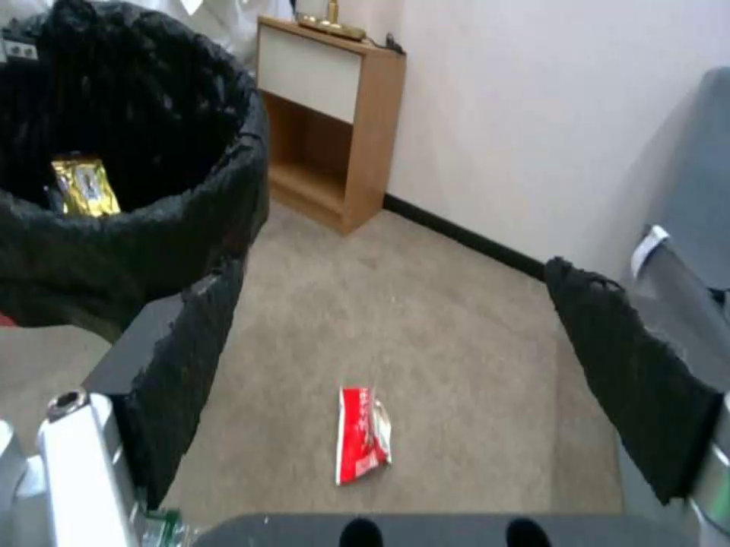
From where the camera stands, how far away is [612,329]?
9.4 centimetres

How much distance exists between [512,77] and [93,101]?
3.740 feet

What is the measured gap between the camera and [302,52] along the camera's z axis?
3.714ft

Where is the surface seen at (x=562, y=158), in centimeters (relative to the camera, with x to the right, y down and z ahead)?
(62.7, -27.3, 117.5)

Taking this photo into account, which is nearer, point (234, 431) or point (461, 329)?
point (234, 431)

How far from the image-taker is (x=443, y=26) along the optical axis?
4.096ft

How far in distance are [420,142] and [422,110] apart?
0.085 metres

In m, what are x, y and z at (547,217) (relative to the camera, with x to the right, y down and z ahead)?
(0.609, -0.138, 1.234)

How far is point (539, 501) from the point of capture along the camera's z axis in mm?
633

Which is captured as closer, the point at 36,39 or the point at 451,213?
the point at 36,39

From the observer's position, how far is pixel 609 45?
41.51 inches

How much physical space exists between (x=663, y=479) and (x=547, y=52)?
1.276 meters

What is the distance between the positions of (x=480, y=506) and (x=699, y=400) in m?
0.609

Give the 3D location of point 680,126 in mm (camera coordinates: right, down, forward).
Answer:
(874, -304, 1022)

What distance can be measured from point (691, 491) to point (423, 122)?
1.363 metres

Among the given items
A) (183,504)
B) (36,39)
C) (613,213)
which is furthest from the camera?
(613,213)

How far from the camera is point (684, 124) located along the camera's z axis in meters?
1.017

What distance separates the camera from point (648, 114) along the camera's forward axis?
1049 mm

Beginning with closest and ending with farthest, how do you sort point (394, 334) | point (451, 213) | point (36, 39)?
point (36, 39) < point (394, 334) < point (451, 213)

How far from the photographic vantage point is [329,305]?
934 millimetres

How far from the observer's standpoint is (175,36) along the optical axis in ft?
1.385

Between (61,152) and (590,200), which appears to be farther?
(590,200)

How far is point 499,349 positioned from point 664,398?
908 millimetres
